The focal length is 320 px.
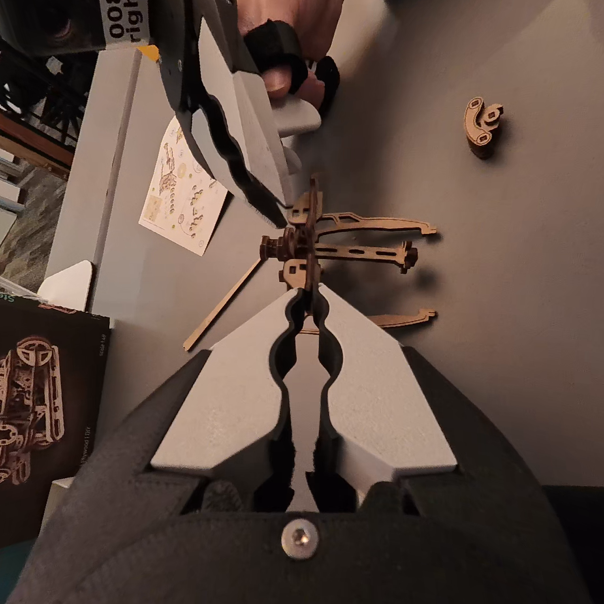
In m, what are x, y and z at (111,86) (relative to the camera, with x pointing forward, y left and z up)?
(0.563, 0.317, 0.358)

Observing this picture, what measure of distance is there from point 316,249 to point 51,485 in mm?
306

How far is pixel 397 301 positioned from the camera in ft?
0.60

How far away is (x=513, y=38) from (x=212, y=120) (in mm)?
180

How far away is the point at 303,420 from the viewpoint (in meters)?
0.19

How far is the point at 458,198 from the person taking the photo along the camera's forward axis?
7.07 inches

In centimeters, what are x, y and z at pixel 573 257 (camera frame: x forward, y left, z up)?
(14.2, -12.3, 2.0)

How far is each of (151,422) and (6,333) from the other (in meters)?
0.30

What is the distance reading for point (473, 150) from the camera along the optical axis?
0.18 m

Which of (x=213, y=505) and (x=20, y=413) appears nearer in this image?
(x=213, y=505)

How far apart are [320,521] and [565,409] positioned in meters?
0.13

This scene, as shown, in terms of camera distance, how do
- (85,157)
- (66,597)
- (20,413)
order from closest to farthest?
(66,597) < (20,413) < (85,157)

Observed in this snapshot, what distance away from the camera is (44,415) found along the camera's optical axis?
0.935 ft

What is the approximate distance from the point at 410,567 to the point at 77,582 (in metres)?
0.05

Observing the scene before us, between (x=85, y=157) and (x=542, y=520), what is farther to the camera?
(x=85, y=157)

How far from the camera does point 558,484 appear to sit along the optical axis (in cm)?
12.2

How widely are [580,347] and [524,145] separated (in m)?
0.11

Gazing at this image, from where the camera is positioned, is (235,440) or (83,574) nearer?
(83,574)

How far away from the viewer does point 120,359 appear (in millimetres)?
328

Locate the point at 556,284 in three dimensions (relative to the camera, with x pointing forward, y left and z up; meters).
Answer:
(0.142, -0.116, 0.007)

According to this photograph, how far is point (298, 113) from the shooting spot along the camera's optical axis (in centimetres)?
18.9

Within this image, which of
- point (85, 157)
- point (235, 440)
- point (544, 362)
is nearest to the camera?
point (235, 440)

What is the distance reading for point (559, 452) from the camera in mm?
125
